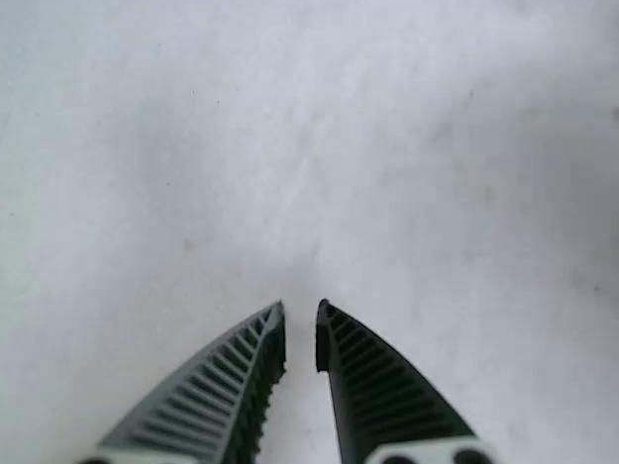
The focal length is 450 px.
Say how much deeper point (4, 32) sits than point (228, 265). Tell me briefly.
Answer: Roughly 5.8 cm farther from the camera.
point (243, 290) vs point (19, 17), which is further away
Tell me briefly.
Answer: I think point (19, 17).
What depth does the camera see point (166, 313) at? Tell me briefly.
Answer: Its depth is about 17.2 cm.
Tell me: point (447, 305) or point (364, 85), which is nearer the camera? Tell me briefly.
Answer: Point (447, 305), by the look of it.
